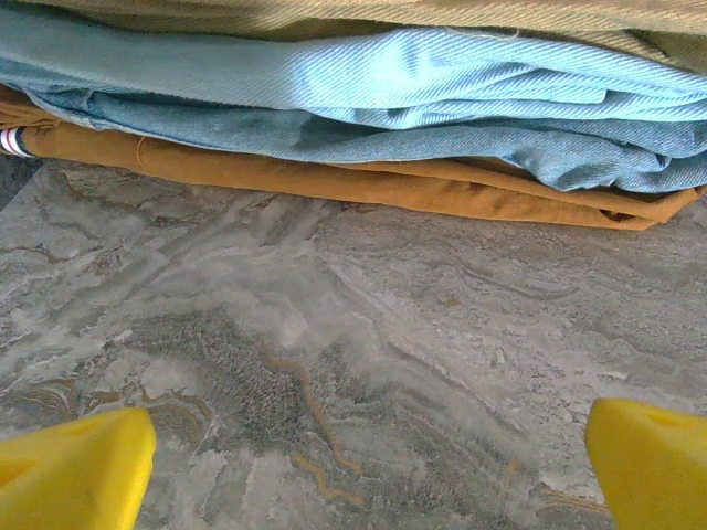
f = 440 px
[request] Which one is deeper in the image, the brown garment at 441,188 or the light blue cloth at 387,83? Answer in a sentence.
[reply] In terms of distance to the camera, between the light blue cloth at 387,83 and the brown garment at 441,188 the larger belongs to the brown garment.
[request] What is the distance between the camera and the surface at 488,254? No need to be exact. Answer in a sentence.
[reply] From the viewpoint of this photo, the surface at 488,254 is 196 mm away.
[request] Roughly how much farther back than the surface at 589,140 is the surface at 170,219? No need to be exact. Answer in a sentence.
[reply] With the surface at 589,140 set to zero depth, the surface at 170,219 sits at 53 mm.
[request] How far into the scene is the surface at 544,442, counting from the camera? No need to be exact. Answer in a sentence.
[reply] The surface at 544,442 has a depth from the camera of 145 mm.
